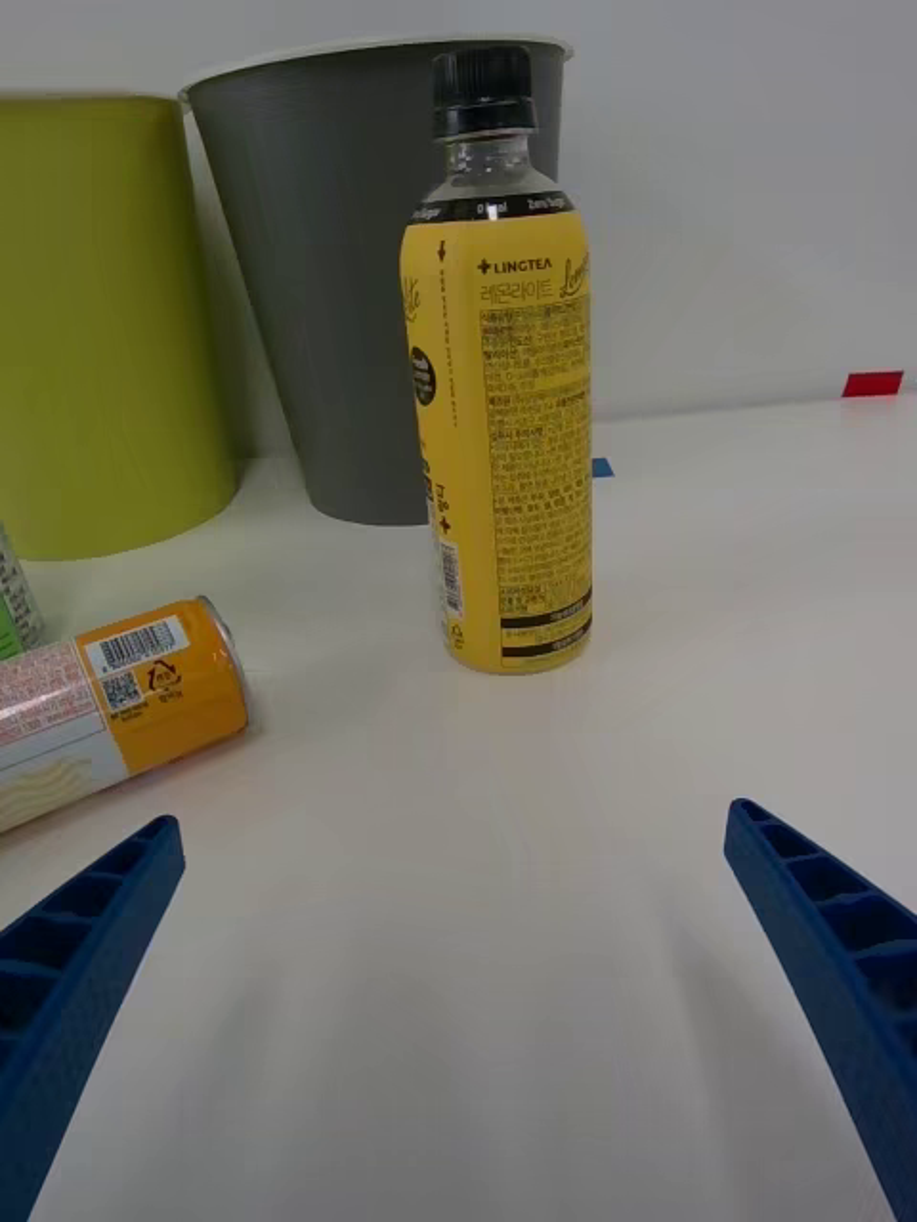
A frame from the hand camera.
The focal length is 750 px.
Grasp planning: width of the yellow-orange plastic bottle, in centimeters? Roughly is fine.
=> 6 cm
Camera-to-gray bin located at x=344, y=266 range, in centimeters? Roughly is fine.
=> 36 cm
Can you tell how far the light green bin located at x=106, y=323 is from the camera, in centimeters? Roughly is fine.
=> 39 cm
